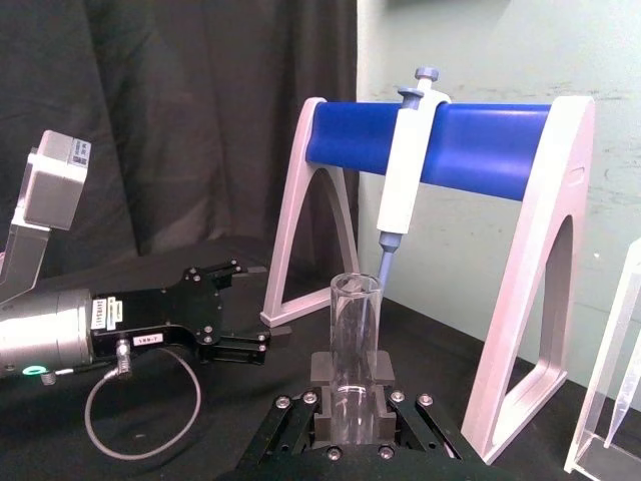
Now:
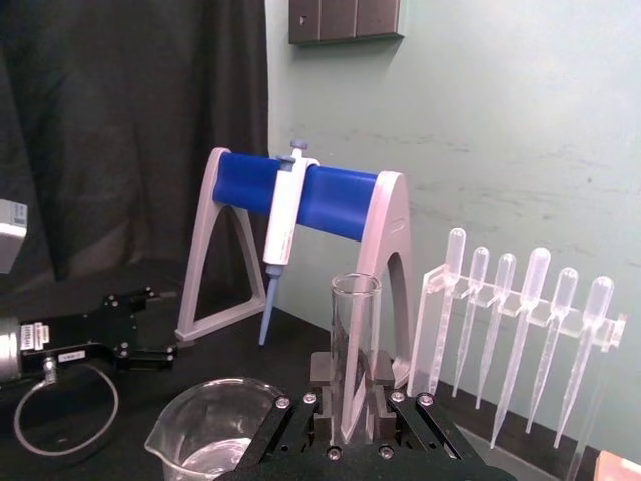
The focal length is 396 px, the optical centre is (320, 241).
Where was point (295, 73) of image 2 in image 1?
[389, 25]
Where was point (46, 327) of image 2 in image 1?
[120, 303]
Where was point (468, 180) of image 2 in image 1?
[620, 138]
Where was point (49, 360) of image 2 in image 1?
[123, 343]
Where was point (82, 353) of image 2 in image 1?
[160, 336]
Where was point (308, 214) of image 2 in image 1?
[436, 167]
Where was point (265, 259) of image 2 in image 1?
[381, 225]
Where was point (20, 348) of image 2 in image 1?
[90, 327]
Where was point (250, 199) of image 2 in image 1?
[355, 154]
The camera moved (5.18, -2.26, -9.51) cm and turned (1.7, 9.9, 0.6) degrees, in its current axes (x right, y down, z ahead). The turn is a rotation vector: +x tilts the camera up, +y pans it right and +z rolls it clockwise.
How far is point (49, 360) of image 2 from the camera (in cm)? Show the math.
Match in image 1: (123, 343)
Lens distortion: small
Corrected for the turn = (123, 343) rotated by (-1.7, -9.9, -0.6) degrees = (28, 371)
Shift in x = 28 - 49 = -21 px
Pixels from centre = 28 - 320 = -292 px
Depth = (focal length * move right - pixels from centre * move ahead) / shift = (396 * 5.18 - (-292) * (-9.51)) / (-21) = (2051.28 - 2776.92) / (-21) = -725.64 / (-21) = 34.6 cm
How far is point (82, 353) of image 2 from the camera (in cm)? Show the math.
Match in image 1: (160, 336)
Lens distortion: small
Corrected for the turn = (160, 336) rotated by (-1.7, -9.9, -0.6) degrees = (73, 360)
Shift in x = 73 - 82 = -9 px, too small to triangulate
Depth: about 37.4 cm
